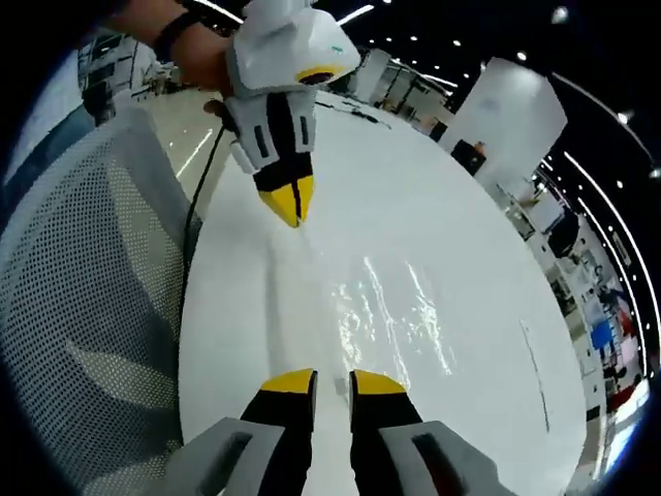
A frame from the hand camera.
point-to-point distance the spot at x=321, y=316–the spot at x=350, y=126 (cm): 76
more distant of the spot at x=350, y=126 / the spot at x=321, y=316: spot at x=350, y=126
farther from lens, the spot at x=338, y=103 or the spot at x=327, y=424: spot at x=338, y=103
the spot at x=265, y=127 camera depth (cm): 14
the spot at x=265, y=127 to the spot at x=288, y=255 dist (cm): 14
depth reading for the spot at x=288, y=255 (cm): 25
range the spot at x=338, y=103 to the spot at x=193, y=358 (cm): 130
